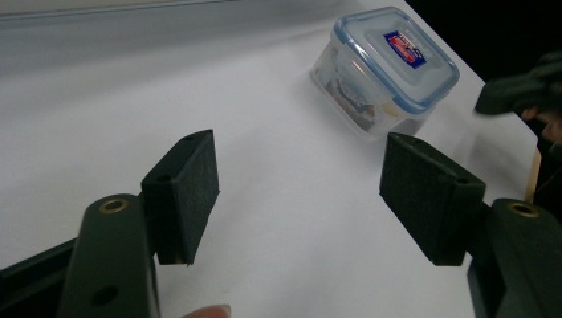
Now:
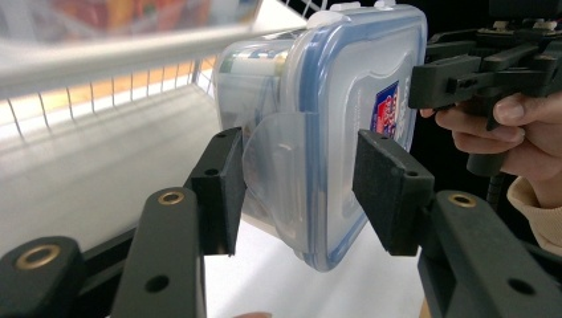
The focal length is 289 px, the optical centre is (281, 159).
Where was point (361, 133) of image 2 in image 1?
moved
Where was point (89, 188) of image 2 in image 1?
out of view
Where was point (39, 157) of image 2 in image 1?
out of view
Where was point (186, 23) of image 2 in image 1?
out of view
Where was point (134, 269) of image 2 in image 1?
on the gripper
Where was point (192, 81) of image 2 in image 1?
out of view
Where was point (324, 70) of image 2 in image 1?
moved
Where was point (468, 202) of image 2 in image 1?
on the gripper
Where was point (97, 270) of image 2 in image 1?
on the gripper
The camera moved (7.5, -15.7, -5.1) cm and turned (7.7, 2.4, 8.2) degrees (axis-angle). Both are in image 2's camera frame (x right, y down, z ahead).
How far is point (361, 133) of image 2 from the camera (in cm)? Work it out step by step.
In image 1: it moved, so can't triangulate
Depth by eye: about 11.0 cm
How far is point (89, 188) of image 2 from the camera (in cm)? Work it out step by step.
In image 1: out of view, so can't triangulate
Depth by eye: about 29.5 cm
